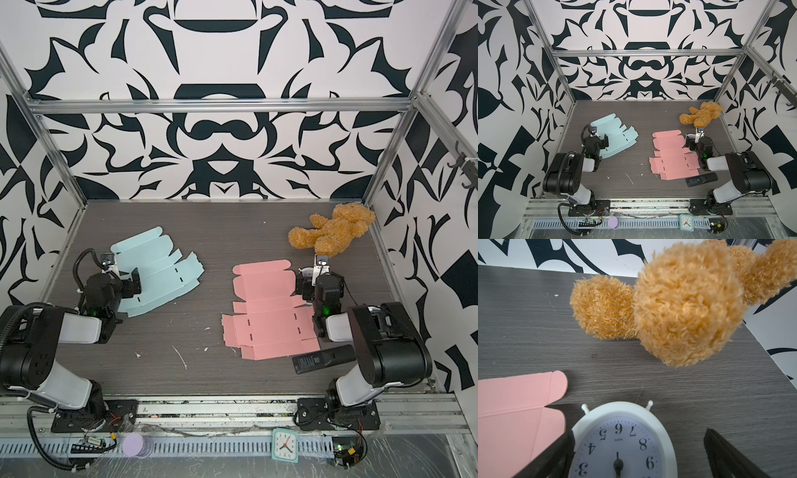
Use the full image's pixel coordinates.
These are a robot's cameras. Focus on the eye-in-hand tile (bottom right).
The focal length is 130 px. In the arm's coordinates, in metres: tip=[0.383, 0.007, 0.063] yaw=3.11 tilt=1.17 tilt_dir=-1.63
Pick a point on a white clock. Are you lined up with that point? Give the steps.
White clock: at (623, 445)
Where the gripper would land if lowered vertically: (637, 440)
Error right in the picture ≈ -0.011 m
Error up in the picture ≈ -0.003 m
Picture right, in the arm's axes = (cos(yaw), sin(yaw)) = (cos(3.11), sin(3.11)) = (-1.000, 0.032)
Picture up, in the arm's axes = (-sin(yaw), cos(yaw)) = (-0.032, -1.000)
Move = error right × picture right + error up × picture up = -0.011 × (-1.000, 0.032) + (-0.003) × (-0.032, -1.000) = (0.011, 0.003) m
Target = tip + move = (0.383, 0.007) + (0.011, 0.003) = (0.394, 0.010) m
Distance to move = √(0.011² + 0.003²) = 0.011 m
Lined up (within 0.02 m)? 0.011 < 0.02, so yes
